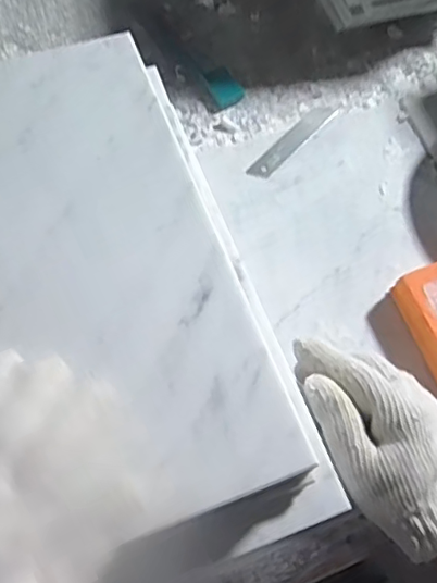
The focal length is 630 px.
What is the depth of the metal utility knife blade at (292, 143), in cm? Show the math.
Opposite edges: (253, 176), (328, 107)
Real size ≈ 8.7 cm
Apparent size = √((328 − 253)² + (176 − 107)²) = 102 px
Distance from the camera = focal length × real size ÷ apparent size = 630 × 8.7 ÷ 102 = 53.7 cm
